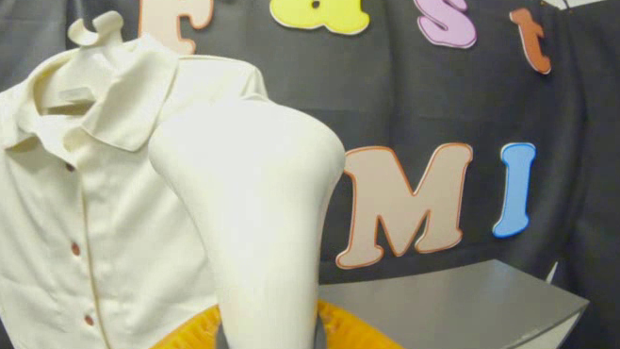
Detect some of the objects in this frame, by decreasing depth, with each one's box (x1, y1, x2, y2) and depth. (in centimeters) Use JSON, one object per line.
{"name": "blue letter I", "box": [493, 142, 536, 238], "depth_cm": 66.0}
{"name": "beige letter M", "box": [335, 143, 472, 269], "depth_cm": 65.6}
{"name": "white clothes hanger", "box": [38, 10, 126, 110], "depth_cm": 29.1}

